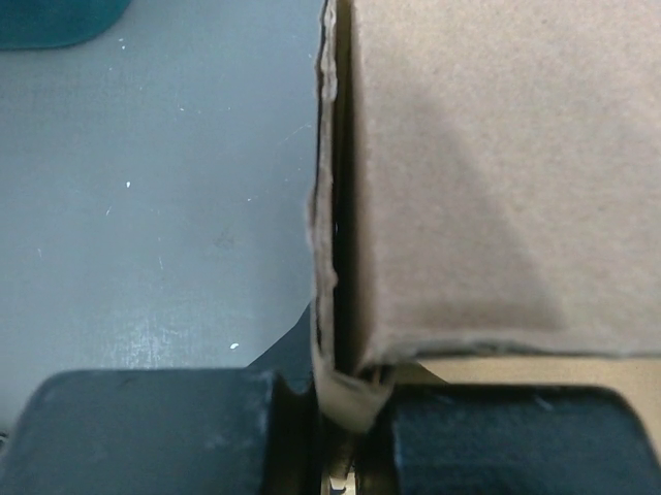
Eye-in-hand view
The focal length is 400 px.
Query: Looking at this photo, is the spot at pixel (276, 156) farther from the camera than the spot at pixel (388, 430)?
Result: Yes
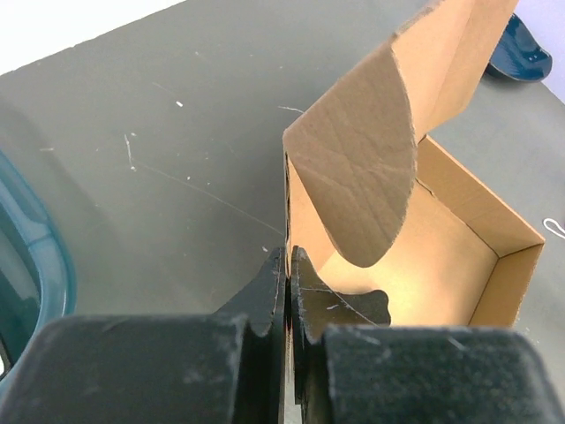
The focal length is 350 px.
Query: Looking at this photo, is the spot at pixel (492, 185) farther from the camera than the spot at pixel (168, 171)?
Result: Yes
